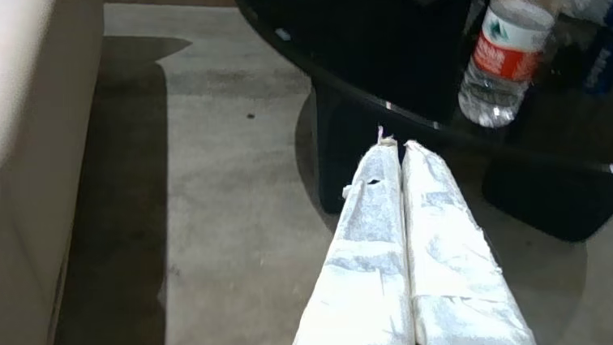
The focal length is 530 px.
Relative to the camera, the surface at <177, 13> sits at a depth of 164 centimetres.
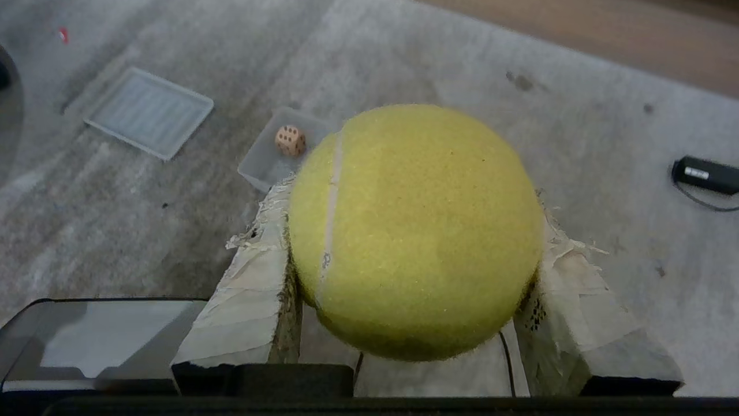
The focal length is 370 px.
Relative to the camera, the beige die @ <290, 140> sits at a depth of 78 centimetres.
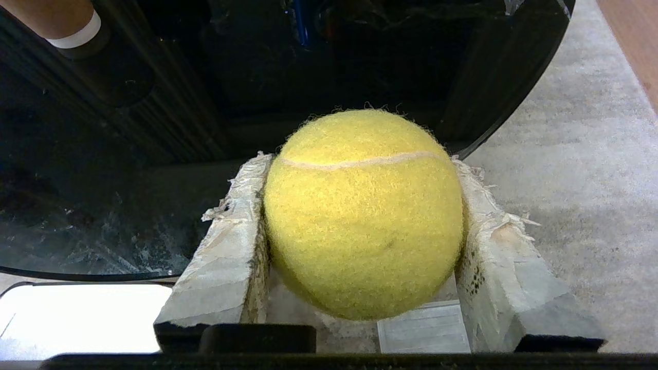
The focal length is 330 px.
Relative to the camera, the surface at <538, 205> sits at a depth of 70 centimetres.
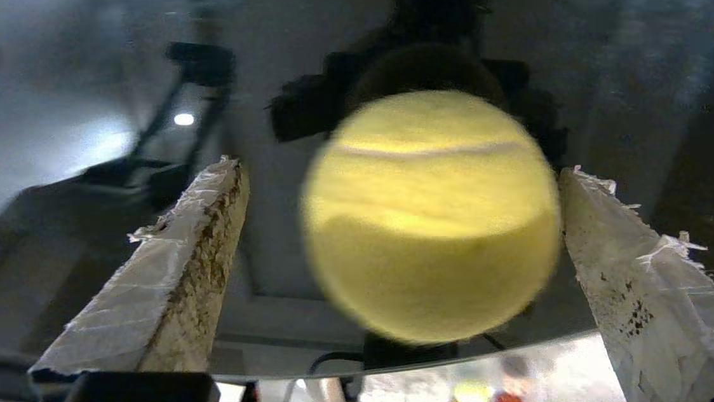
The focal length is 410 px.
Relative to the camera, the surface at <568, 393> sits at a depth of 78 centimetres.
